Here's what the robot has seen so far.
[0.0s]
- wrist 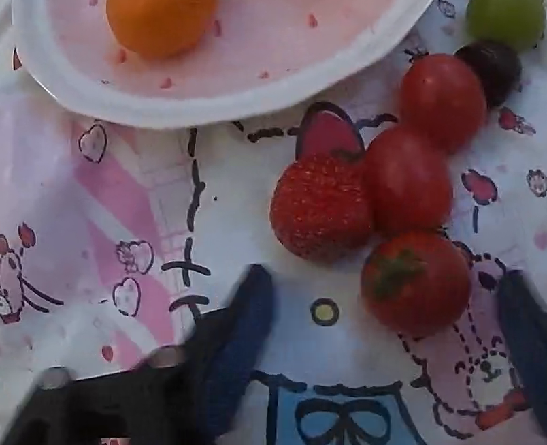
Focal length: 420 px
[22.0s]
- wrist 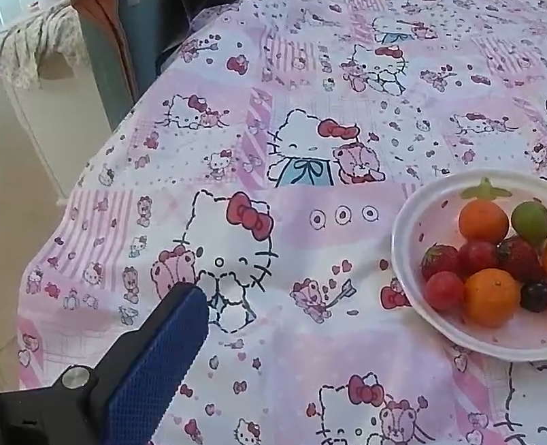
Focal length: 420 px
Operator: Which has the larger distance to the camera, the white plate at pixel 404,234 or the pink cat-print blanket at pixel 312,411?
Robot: The white plate.
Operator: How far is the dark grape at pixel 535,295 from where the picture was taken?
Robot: Approx. 27 cm.
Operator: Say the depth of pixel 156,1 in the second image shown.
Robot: Approx. 52 cm.
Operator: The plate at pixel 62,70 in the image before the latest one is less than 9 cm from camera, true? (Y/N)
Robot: N.
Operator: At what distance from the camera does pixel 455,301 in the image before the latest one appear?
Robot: Approx. 10 cm.
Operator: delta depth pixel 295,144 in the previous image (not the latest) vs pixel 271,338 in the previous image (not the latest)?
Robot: Approx. 2 cm.
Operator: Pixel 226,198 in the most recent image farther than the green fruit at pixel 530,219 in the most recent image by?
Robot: Approx. 7 cm.
